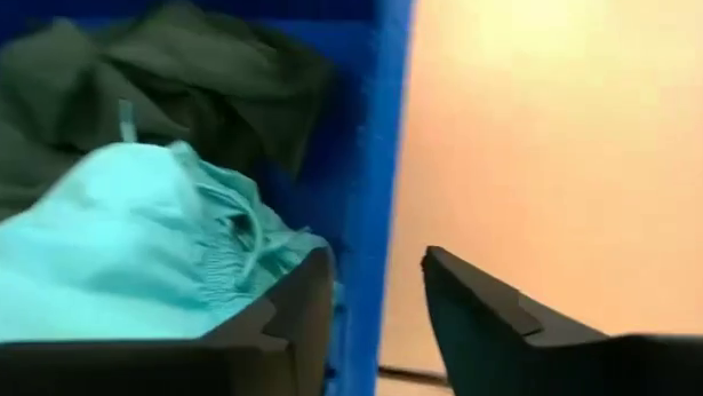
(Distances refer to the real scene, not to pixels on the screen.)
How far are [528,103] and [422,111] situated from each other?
0.116 meters

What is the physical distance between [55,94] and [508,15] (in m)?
0.479

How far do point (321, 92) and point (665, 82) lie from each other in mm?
373

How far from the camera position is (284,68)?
333mm

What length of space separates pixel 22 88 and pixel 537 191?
485 millimetres

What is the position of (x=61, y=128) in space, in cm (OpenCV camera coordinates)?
(-26.4, -6.3, 33.2)

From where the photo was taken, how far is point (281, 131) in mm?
347

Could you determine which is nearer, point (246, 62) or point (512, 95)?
point (246, 62)

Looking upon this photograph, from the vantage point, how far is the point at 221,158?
1.161 ft

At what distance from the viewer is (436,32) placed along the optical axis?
17.67 inches

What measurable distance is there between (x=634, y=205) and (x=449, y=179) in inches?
7.07

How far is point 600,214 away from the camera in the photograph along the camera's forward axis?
365 mm

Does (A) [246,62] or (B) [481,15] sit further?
(B) [481,15]

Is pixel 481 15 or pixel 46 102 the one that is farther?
pixel 481 15

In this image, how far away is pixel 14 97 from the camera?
32.8 cm

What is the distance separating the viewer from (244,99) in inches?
12.82

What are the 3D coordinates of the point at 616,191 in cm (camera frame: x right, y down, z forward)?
(26.5, -0.6, 37.1)

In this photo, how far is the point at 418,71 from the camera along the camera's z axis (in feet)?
1.438

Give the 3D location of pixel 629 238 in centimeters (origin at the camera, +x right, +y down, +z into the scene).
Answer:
(26.7, 3.9, 35.6)

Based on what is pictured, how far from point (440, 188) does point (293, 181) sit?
0.506 feet

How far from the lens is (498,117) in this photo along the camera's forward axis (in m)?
0.410
